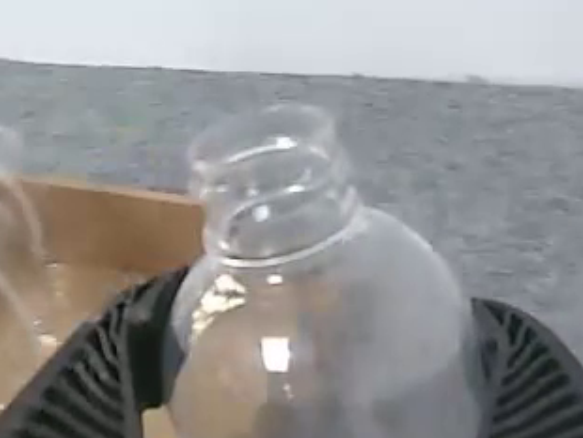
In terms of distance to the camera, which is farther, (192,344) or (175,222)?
(175,222)

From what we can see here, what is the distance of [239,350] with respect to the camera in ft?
0.372

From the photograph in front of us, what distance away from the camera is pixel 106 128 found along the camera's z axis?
0.506m

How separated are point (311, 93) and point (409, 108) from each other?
0.061 m

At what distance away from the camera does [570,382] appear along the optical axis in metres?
0.100

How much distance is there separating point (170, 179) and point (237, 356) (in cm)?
35.9

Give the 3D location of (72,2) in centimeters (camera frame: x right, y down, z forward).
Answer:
(-13.4, -13.3, 52.2)

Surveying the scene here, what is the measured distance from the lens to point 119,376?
0.108 m

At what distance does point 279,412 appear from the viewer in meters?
0.113

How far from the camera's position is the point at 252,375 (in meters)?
0.113

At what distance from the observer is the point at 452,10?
0.463 meters

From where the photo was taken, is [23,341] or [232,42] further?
[232,42]

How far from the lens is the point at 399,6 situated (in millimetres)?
471

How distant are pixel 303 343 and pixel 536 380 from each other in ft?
0.097

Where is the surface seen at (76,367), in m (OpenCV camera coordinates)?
(-0.026, 0.018, 0.106)

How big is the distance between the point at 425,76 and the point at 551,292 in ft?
0.577

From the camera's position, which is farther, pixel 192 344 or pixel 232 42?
pixel 232 42

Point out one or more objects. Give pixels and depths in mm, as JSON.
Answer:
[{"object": "uncapped bottle", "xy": [315, 433], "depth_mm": 113}]
